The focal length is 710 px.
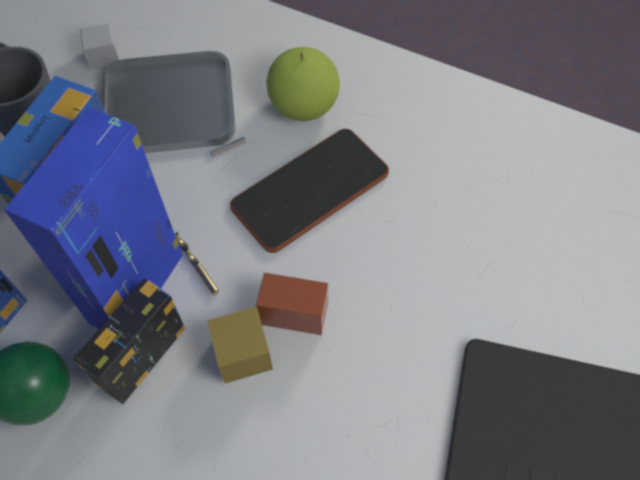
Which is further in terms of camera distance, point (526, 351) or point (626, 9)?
point (626, 9)

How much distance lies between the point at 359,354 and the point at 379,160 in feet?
0.661

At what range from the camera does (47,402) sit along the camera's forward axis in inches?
21.85

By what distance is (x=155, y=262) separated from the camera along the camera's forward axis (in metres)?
0.618

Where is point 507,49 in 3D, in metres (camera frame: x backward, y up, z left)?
(-1.894, 0.505, -0.497)

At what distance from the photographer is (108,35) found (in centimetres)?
76.3

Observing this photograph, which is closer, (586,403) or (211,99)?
(586,403)

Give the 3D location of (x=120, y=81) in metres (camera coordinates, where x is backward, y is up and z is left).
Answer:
(-0.770, 0.171, 0.215)

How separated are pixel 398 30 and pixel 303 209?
54.22 inches

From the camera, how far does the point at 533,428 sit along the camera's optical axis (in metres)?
0.575

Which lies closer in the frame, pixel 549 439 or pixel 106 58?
pixel 549 439

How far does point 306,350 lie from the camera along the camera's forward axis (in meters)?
0.622

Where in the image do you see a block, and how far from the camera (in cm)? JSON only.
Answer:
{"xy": [240, 345], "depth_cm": 57.9}

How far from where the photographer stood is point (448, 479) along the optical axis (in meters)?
0.556

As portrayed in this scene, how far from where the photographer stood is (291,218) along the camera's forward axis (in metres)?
0.678

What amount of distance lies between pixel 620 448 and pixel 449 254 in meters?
0.217

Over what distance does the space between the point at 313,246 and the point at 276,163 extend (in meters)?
0.103

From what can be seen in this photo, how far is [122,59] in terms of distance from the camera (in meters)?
0.774
